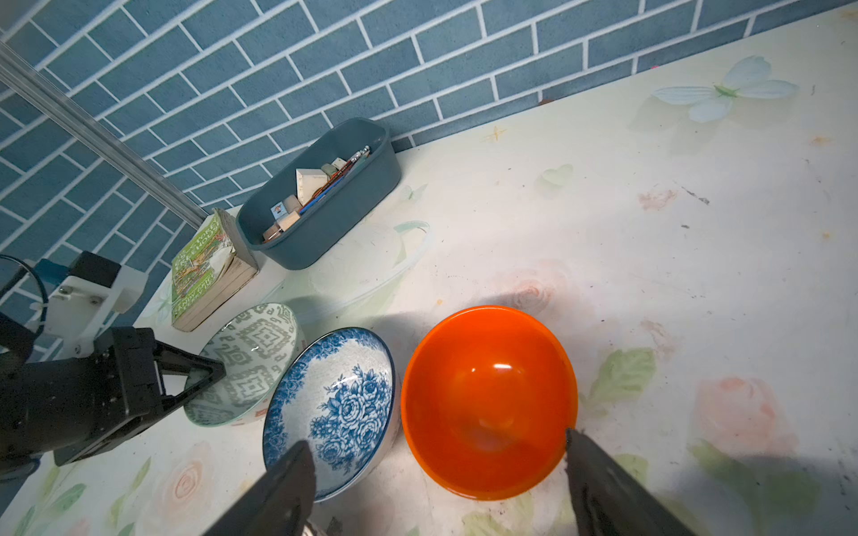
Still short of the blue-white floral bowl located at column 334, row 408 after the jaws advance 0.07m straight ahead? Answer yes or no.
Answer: yes
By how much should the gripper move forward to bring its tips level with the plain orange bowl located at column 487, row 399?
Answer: 0.104m
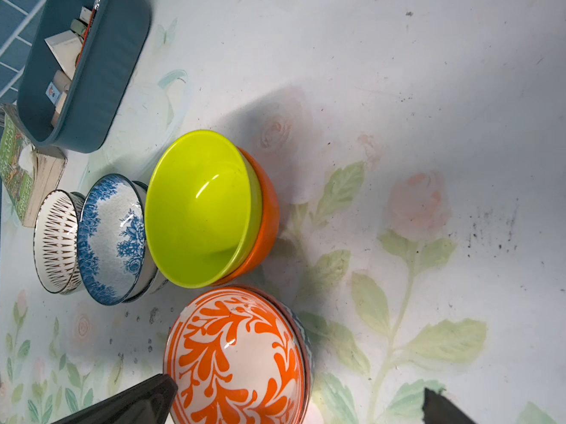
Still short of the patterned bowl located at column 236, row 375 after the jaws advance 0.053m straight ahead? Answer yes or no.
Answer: yes
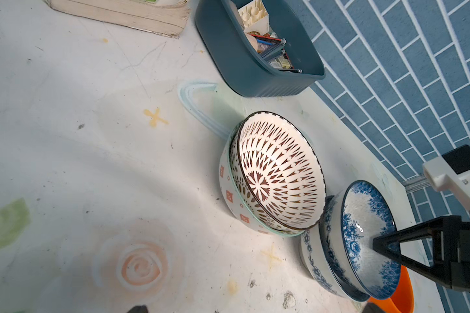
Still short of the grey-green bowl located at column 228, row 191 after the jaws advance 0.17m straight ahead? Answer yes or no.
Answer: no
